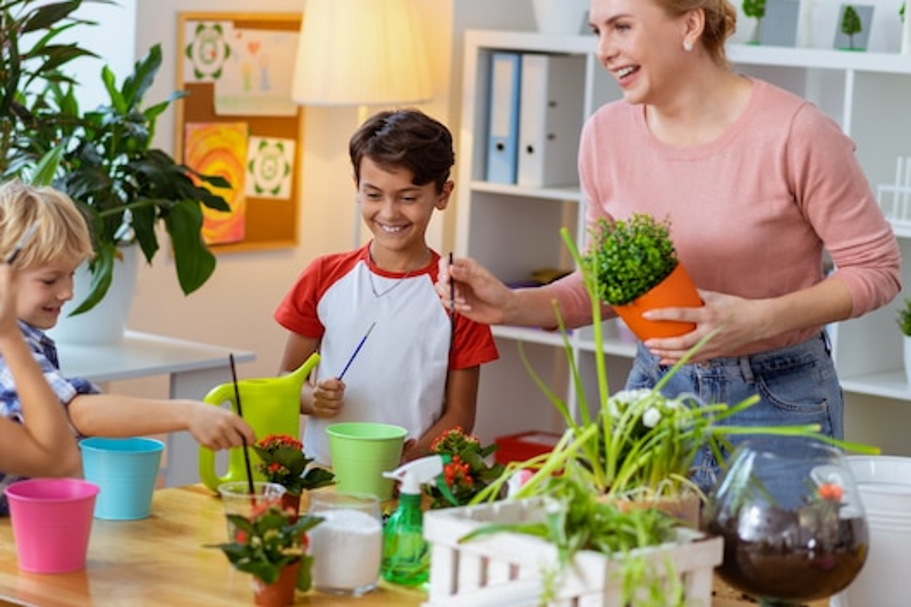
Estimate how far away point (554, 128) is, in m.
4.36
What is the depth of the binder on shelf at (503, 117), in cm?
439.8
